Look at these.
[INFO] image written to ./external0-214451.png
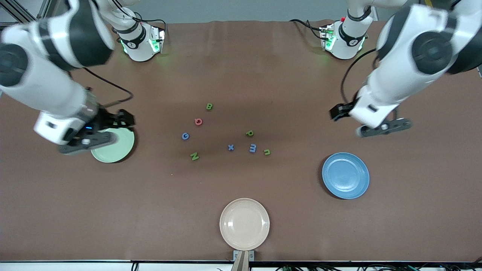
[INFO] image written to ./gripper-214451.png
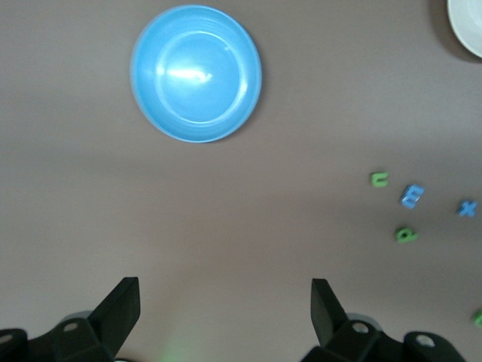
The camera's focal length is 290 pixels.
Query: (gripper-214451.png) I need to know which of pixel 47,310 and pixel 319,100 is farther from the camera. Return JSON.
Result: {"result": "pixel 47,310"}
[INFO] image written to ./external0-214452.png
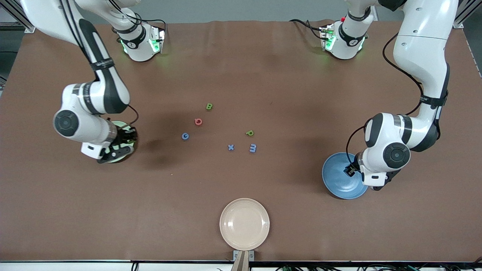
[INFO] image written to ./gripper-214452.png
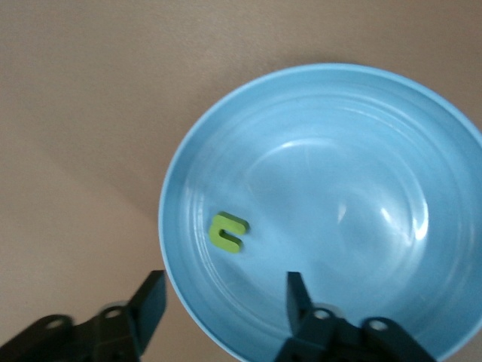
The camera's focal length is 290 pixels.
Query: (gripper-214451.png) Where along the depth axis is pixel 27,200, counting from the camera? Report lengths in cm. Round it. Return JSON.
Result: {"result_cm": 54}
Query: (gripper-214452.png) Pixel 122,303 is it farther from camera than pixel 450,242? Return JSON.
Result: {"result": false}
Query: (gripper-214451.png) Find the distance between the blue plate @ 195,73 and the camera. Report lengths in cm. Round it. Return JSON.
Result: {"result_cm": 46}
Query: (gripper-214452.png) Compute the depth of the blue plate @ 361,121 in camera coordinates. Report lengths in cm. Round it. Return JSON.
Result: {"result_cm": 17}
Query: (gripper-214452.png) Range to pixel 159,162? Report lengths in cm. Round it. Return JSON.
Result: {"result_cm": 21}
